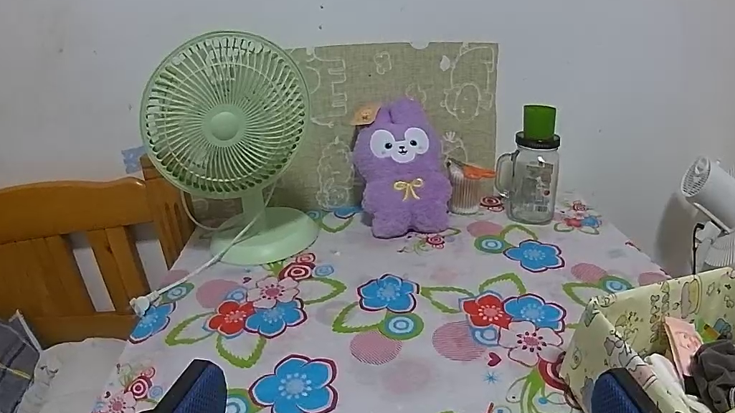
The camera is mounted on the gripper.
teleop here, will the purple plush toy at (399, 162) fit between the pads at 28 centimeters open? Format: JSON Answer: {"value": true}
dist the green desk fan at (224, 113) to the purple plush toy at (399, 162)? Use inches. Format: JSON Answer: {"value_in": 10.8}
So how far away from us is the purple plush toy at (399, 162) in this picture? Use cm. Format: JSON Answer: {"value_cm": 65.0}
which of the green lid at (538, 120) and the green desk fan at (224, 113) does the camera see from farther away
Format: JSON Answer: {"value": "green lid"}
